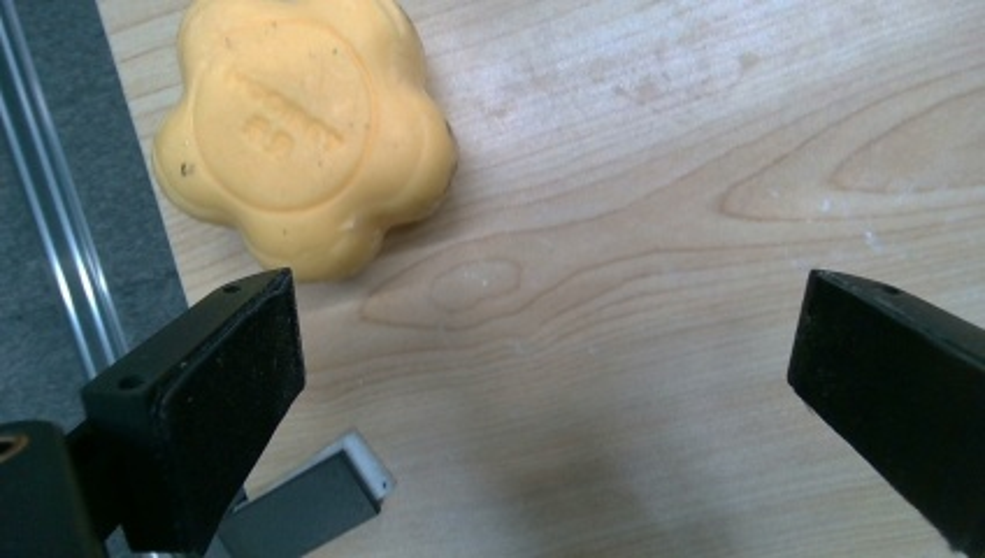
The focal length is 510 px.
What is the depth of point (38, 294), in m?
0.858
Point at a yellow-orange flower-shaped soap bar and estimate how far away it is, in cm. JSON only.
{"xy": [305, 145], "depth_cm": 9.9}
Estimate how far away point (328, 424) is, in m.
0.141
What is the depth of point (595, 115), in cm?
12.9
